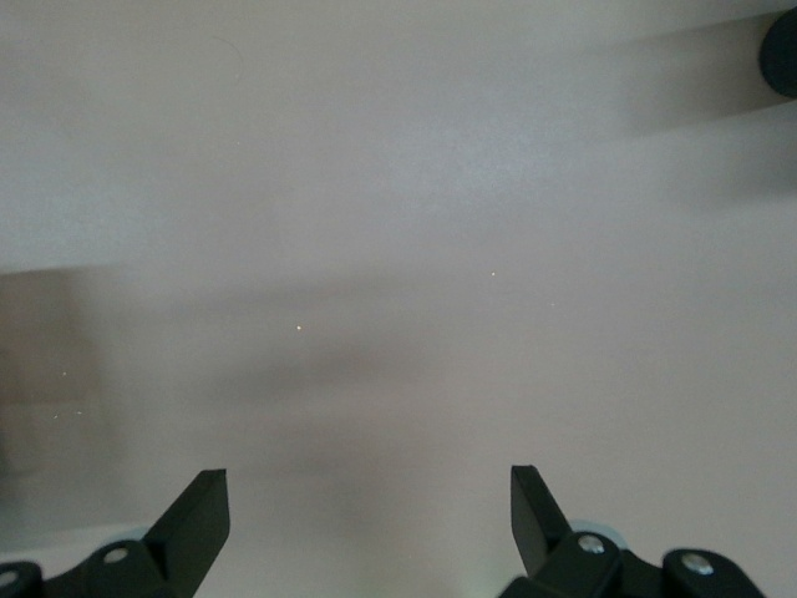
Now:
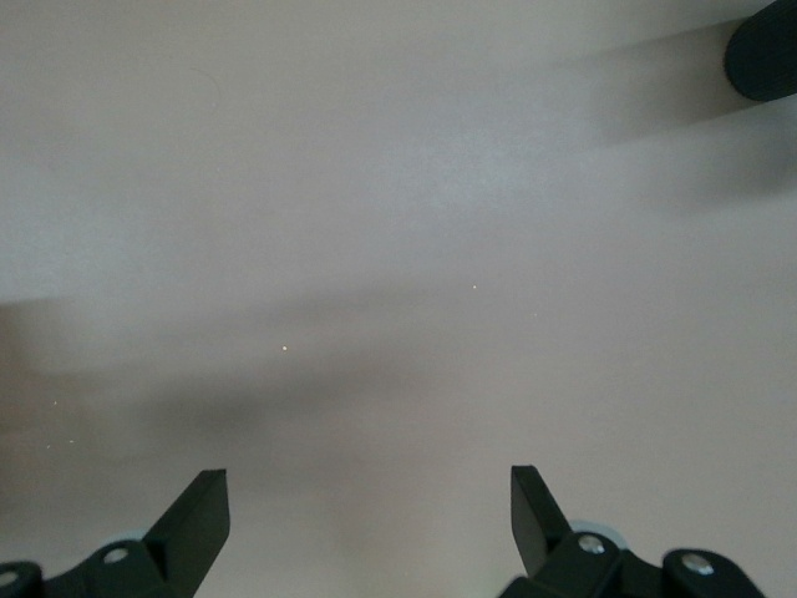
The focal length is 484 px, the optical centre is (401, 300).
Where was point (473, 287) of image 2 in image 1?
[492, 274]
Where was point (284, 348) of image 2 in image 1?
[298, 327]
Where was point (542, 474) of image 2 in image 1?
on the gripper
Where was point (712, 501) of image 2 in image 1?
[718, 497]
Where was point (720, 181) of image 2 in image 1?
[746, 177]
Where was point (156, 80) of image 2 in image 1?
[178, 48]
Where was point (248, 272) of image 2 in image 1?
[265, 249]
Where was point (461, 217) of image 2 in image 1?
[483, 202]
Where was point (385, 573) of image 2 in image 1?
[389, 556]
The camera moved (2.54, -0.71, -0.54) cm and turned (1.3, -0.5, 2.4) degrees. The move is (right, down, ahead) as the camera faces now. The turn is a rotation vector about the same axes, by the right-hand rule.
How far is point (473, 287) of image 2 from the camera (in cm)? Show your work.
Same point in image 1: (492, 274)
Lens distortion: small
Without the rotation = (492, 274) rotated by (-1.3, 0.5, -2.4) degrees = (495, 281)
Parallax in x = 495 - 473 = 22 px
Pixels from centre = 495 - 401 = 94 px
Depth = (focal length * move right - pixels from centre * move ahead) / parallax = (484 * 2.54 - 94 * (-0.54)) / 22 = (1229.36 - (-50.76)) / 22 = 1280.12 / 22 = 58.2 cm
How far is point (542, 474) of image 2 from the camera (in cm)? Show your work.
Same point in image 1: it moves with the camera, so can't triangulate
Estimated depth ≈ 61.9 cm
